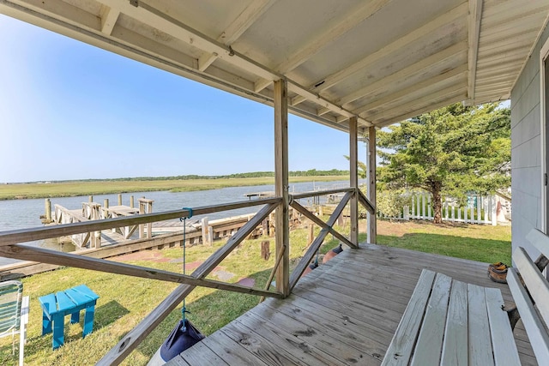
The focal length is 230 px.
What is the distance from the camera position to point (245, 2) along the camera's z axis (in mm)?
1287

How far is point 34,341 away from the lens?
2.71 m

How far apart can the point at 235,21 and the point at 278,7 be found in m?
0.27

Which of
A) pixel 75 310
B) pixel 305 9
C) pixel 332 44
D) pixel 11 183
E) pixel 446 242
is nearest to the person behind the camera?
pixel 305 9

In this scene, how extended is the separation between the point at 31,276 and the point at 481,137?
11.2m

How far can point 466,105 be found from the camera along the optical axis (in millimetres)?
3529

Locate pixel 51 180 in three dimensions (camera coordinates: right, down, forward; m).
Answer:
(-5.42, -0.06, 5.59)

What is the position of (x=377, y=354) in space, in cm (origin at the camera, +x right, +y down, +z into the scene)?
(66, 109, 146)

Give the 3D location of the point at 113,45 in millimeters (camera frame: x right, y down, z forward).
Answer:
(-949, -815, 1355)

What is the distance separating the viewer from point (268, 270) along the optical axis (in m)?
4.71

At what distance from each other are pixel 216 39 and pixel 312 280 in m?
2.42

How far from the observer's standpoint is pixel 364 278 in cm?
256

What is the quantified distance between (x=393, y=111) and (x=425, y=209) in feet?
16.6

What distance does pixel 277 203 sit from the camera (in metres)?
2.14

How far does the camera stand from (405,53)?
2.04m

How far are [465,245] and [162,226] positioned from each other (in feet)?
32.6

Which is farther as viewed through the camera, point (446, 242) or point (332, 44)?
point (446, 242)

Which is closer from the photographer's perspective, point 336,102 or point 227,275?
point 336,102

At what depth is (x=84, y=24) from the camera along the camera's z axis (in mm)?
1223

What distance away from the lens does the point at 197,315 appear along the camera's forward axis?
3018mm

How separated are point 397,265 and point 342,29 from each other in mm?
2686

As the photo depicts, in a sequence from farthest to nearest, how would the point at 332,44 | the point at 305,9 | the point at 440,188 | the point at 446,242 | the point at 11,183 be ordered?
the point at 440,188 > the point at 446,242 > the point at 11,183 > the point at 332,44 > the point at 305,9

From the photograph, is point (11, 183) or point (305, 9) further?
point (11, 183)
